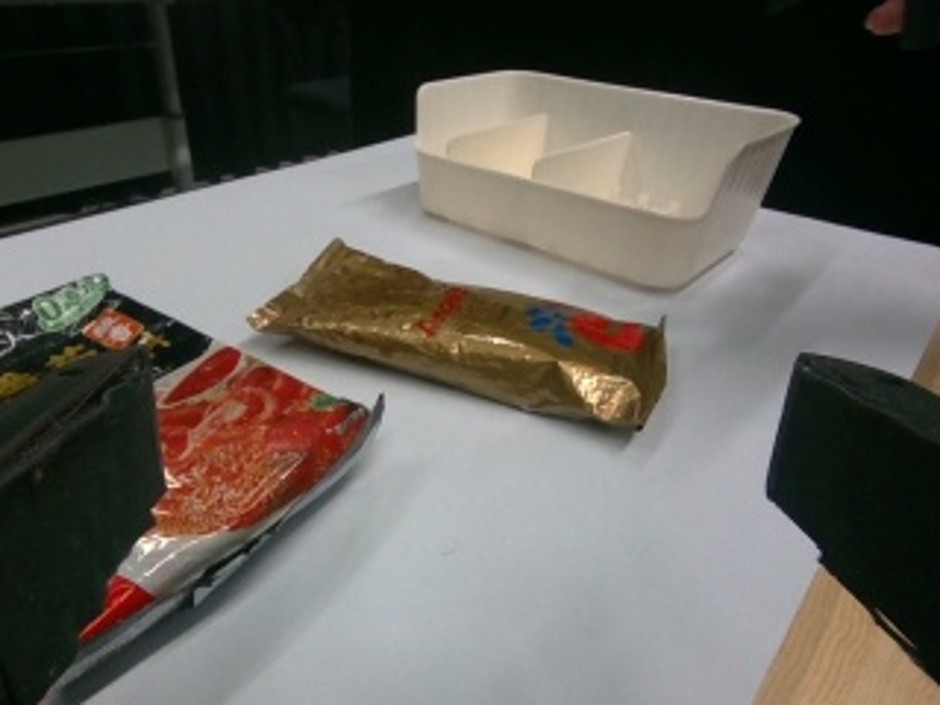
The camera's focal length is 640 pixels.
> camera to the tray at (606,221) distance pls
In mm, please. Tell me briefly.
388 millimeters from the camera.
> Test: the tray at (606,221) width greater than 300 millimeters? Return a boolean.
false
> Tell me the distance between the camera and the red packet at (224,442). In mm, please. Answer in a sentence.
That's 211 millimeters.
